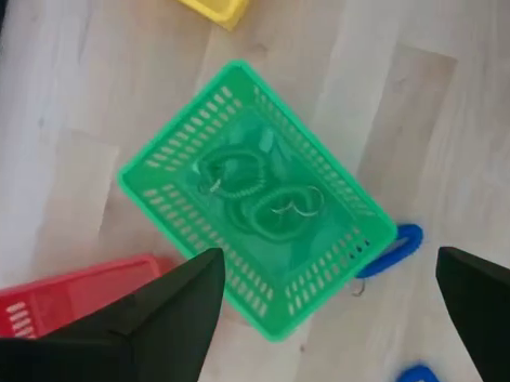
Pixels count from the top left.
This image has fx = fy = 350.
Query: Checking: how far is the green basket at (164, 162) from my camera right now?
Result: Roughly 248 millimetres
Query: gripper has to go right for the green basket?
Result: No
